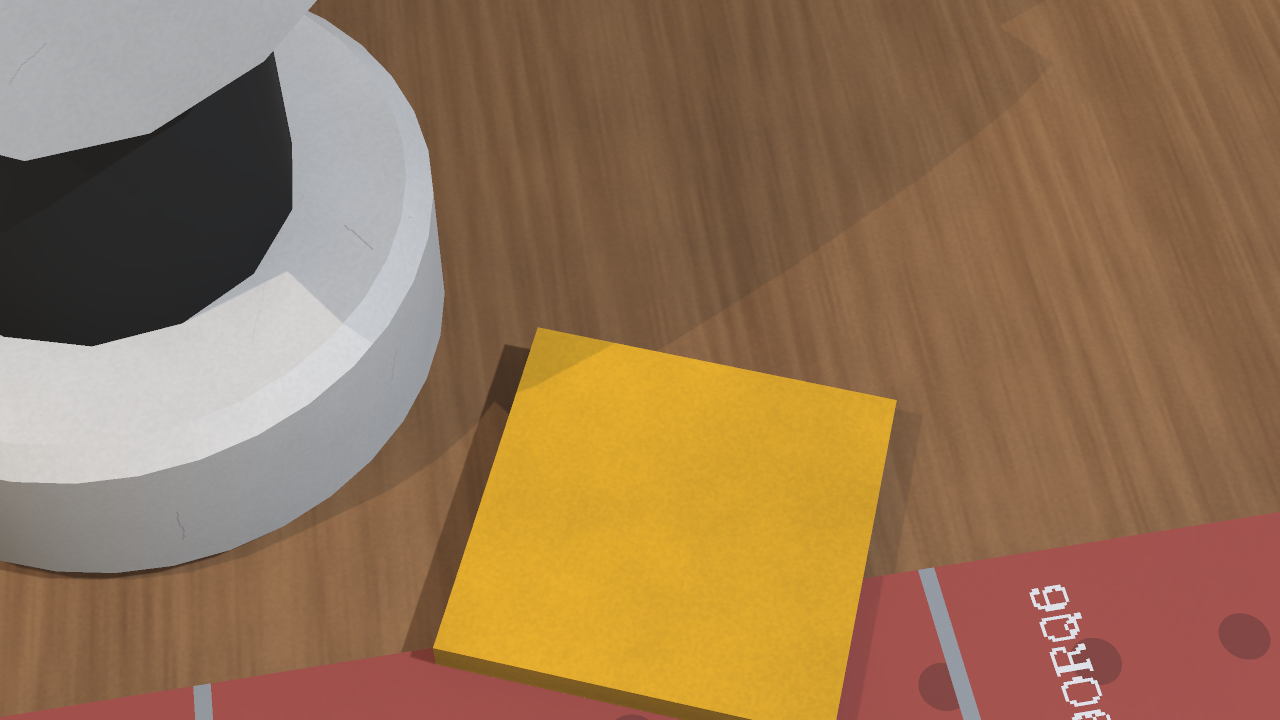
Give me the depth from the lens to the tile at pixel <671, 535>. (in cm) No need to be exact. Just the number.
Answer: 30
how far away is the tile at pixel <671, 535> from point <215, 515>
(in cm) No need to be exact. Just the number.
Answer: 7
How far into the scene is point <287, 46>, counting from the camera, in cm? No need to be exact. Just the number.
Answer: 32
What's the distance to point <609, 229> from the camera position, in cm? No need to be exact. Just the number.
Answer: 34
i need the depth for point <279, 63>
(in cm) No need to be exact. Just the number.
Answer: 32
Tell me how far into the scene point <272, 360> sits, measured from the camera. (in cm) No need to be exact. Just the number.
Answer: 28
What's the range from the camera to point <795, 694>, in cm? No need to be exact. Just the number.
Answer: 28
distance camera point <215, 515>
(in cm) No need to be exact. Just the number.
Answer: 29
